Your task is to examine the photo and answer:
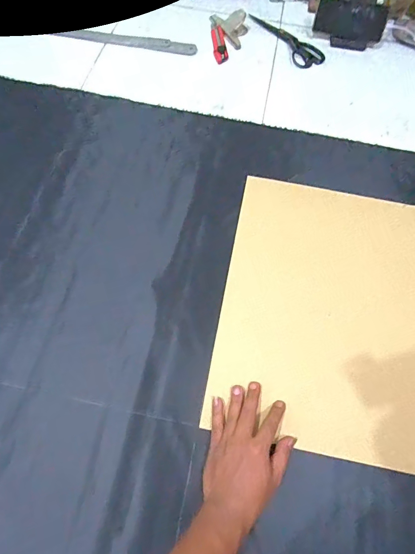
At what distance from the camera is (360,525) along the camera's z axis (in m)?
0.438

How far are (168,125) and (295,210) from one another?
12.37 inches

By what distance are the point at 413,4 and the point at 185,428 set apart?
1117 mm

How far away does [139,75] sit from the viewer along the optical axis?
0.775m

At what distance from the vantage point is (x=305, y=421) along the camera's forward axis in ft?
1.628

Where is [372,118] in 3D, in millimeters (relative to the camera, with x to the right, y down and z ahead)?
(344, -331, 740)

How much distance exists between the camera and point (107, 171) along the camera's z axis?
26.41 inches

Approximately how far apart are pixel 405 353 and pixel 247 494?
0.314m

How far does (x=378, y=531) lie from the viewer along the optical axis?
0.434m

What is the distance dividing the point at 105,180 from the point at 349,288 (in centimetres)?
47.3

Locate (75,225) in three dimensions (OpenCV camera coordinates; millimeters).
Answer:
(-230, -89, 617)

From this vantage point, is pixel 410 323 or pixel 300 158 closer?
pixel 410 323

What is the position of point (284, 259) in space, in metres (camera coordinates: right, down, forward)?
(0.126, -0.028, 0.582)

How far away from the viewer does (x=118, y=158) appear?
0.684m

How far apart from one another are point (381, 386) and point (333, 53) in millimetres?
761

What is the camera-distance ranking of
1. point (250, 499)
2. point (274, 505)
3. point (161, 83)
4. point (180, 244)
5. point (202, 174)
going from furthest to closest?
1. point (161, 83)
2. point (202, 174)
3. point (180, 244)
4. point (274, 505)
5. point (250, 499)

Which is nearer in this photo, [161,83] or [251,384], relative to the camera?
[251,384]

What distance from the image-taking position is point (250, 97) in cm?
77.2

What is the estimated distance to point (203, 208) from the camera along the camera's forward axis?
2.095 ft

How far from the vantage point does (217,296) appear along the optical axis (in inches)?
21.95

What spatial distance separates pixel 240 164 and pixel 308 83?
28.1 centimetres

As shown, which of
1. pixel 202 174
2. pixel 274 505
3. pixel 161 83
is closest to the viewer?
pixel 274 505

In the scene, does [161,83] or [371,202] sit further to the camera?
[161,83]
